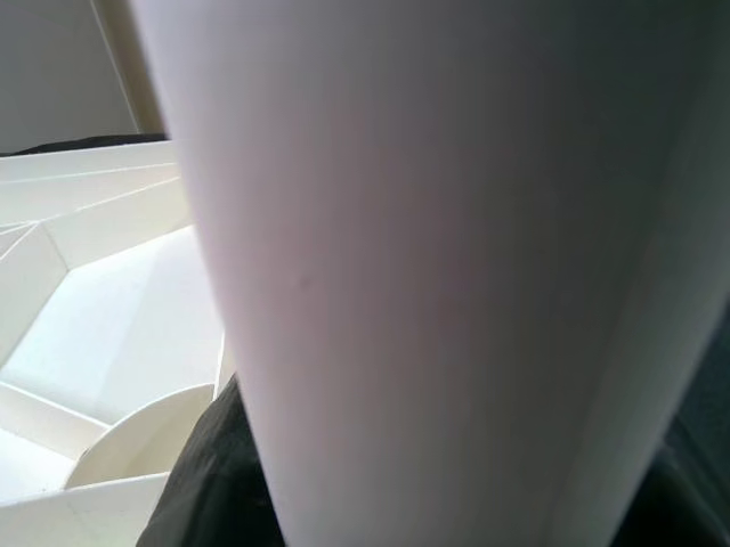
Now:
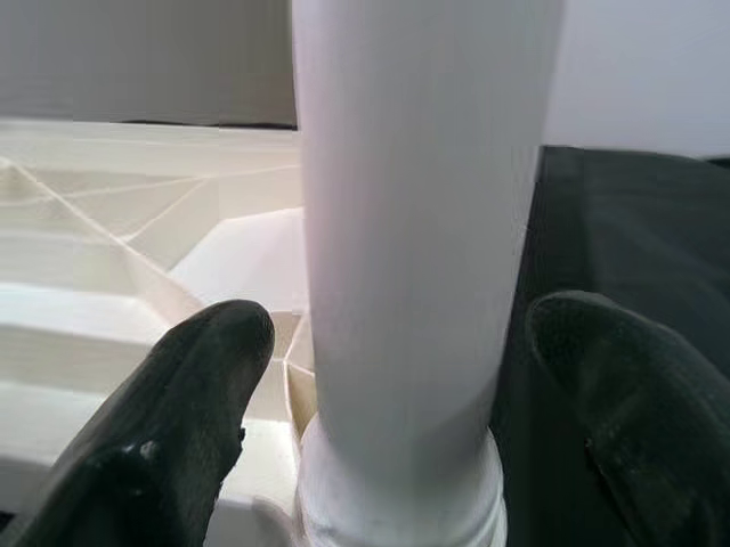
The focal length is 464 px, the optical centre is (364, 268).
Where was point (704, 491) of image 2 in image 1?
on the gripper
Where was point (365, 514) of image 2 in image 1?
out of view
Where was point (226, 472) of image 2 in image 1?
on the gripper
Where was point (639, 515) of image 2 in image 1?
on the gripper
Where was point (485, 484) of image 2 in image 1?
out of view
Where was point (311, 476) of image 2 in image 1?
out of view
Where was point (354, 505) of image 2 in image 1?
out of view
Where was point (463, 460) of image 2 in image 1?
out of view
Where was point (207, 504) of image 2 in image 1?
on the gripper
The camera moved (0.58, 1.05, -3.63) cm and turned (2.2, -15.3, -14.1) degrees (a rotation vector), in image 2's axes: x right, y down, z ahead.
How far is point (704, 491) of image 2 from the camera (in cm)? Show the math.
In image 1: it moves with the camera, so can't triangulate
Depth by eye ≈ 5.6 cm
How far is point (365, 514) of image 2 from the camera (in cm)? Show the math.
In image 1: out of view, so can't triangulate
Depth by eye ≈ 9.0 cm
